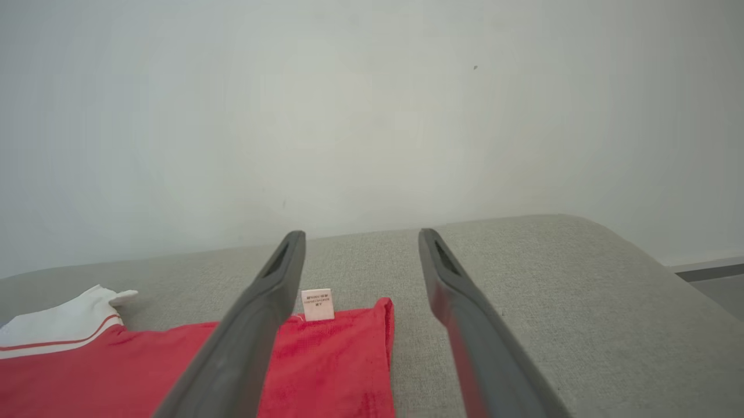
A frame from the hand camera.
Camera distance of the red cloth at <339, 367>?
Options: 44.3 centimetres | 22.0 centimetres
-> 22.0 centimetres
